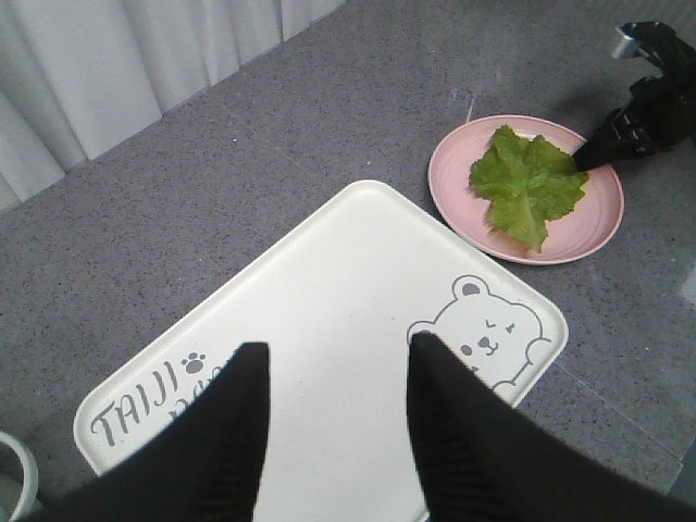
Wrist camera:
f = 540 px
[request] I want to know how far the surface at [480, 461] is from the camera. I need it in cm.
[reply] 7.2 cm
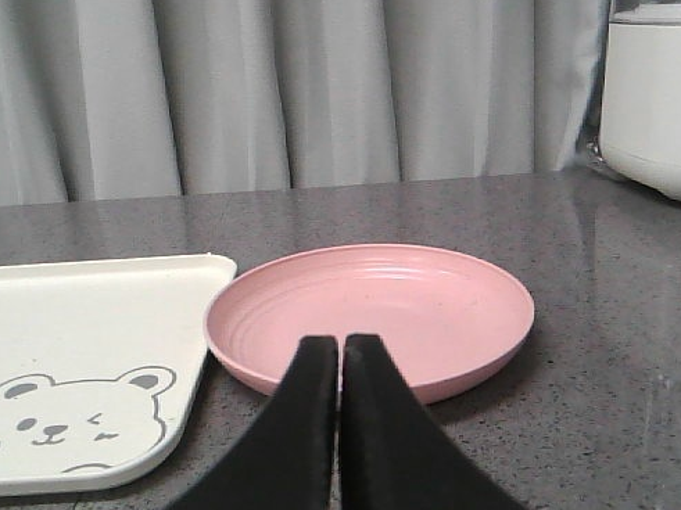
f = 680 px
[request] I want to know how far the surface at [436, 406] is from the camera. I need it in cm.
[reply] 36.1 cm
